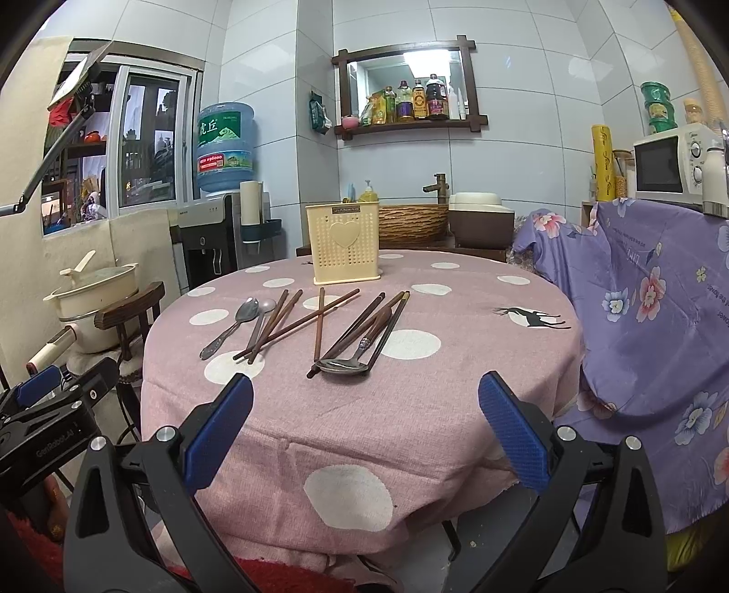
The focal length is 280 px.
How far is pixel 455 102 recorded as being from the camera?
1.02 m

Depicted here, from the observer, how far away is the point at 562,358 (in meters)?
0.23

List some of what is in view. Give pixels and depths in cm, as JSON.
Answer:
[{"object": "dark spoon", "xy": [344, 366], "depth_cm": 24.6}, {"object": "woven basket", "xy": [413, 222], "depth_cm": 95.6}, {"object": "patterned spoon", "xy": [237, 322], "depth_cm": 37.9}, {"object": "dark chopsticks", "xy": [365, 326], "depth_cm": 33.8}, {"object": "holder", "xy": [345, 243], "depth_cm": 52.5}, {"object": "steel spoon", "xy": [266, 305], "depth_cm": 41.2}]

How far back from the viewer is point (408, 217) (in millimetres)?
949

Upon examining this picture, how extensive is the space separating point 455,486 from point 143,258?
1.21 metres

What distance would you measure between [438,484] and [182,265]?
1264mm

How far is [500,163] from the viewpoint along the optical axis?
1124mm

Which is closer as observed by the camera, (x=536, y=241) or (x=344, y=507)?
(x=344, y=507)

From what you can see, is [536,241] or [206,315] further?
[536,241]

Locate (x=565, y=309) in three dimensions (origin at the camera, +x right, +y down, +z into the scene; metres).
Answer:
(0.306, 0.022, 0.349)

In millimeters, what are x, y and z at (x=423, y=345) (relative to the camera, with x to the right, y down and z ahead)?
(62, 54, 293)

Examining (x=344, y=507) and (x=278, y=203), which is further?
(x=278, y=203)

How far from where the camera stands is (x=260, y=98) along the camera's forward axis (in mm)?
988

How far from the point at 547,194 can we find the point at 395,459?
1.40m

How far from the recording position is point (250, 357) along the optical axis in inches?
10.90

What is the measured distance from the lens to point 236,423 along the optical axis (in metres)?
0.09

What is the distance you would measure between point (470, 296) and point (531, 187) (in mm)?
1060

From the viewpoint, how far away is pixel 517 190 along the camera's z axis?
1138 millimetres
